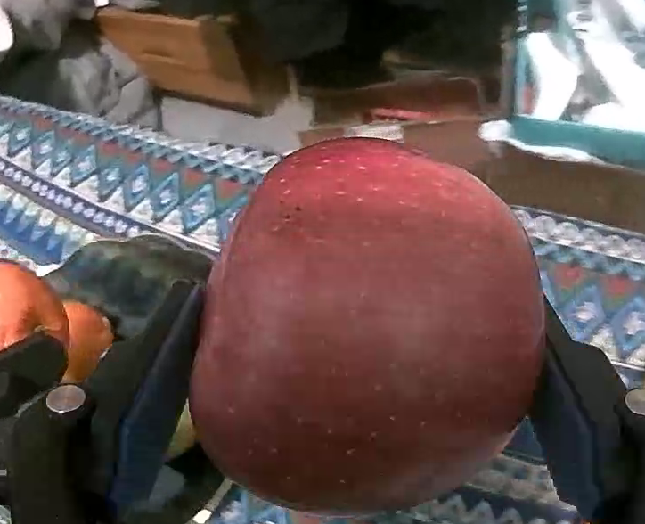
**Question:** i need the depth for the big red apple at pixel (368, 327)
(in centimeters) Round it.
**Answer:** 8 cm.

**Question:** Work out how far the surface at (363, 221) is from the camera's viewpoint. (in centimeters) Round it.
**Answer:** 9 cm.

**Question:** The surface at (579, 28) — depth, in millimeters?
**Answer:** 463 mm.

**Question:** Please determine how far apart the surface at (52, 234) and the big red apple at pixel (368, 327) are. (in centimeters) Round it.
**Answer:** 48 cm.

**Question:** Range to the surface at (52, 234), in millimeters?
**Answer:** 485 mm.

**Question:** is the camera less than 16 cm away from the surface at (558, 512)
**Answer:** No.

